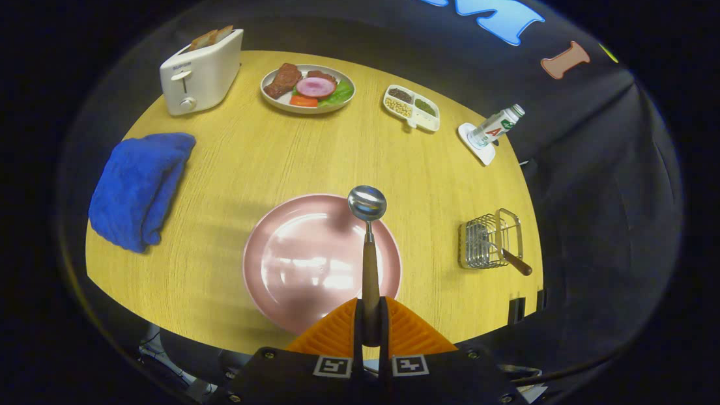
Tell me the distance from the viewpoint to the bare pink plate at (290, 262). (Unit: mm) 244mm.
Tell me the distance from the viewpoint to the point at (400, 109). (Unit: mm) 456mm.
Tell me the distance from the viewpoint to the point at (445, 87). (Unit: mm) 593mm.
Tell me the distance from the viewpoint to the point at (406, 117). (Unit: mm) 447mm.
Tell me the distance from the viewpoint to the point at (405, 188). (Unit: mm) 369mm.
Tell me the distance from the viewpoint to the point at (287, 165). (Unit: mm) 307mm.
